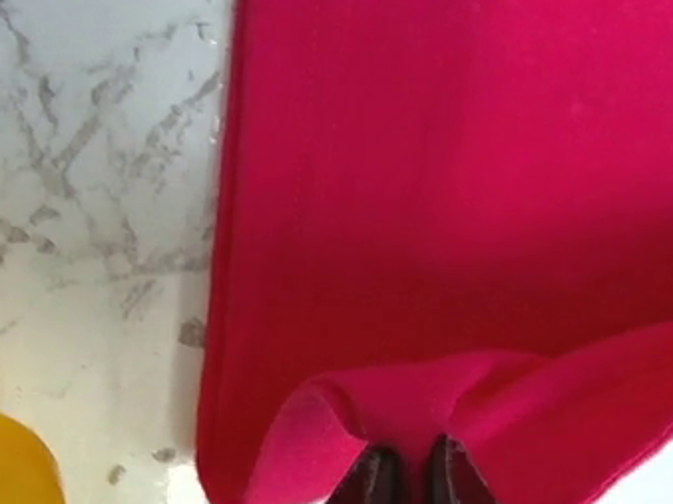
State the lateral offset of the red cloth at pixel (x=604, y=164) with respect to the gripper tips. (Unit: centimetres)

5.0 cm to the right.

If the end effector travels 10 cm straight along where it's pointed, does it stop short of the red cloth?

No.

